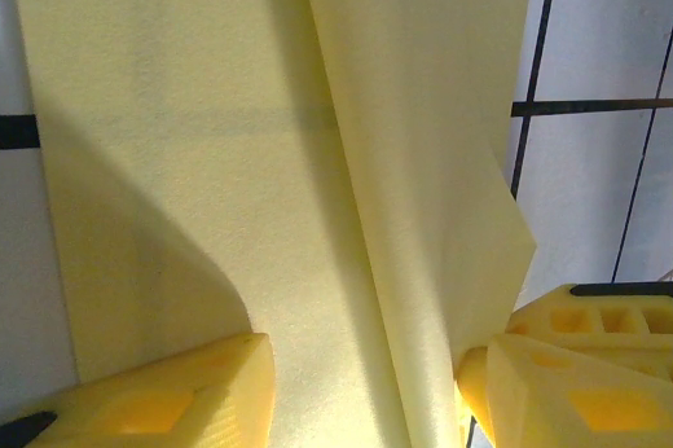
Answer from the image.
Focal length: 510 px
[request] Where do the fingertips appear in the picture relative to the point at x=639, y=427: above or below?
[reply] above
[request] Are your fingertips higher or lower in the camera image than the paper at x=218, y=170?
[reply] lower
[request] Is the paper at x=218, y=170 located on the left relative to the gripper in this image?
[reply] yes
